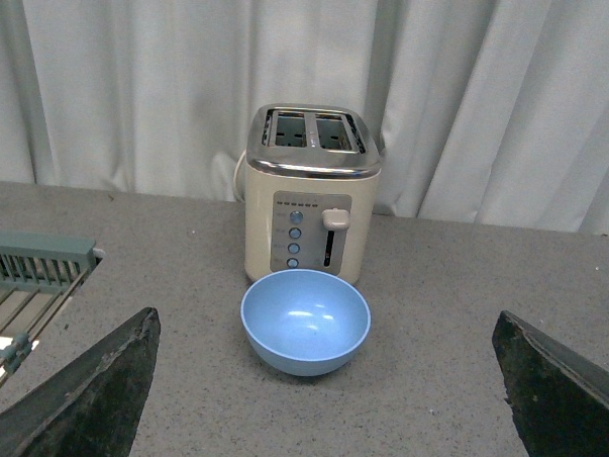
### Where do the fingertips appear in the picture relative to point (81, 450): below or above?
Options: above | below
above

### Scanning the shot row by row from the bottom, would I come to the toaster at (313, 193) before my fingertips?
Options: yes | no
no

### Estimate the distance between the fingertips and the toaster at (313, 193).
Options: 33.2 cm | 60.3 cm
33.2 cm

